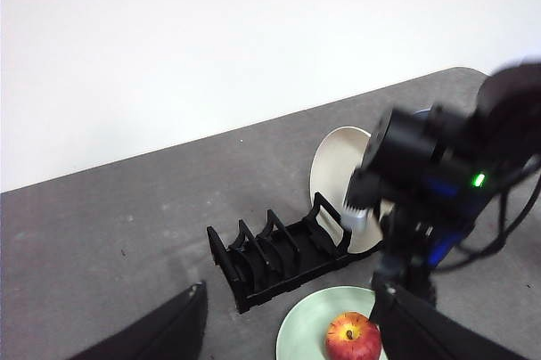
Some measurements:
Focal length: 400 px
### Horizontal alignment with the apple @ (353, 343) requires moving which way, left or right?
right

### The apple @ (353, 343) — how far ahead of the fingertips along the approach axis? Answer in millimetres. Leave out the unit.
291

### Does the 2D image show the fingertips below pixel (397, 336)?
no

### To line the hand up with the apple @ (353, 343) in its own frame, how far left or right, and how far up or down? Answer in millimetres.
right 75, then down 252

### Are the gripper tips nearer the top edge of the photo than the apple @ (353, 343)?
yes

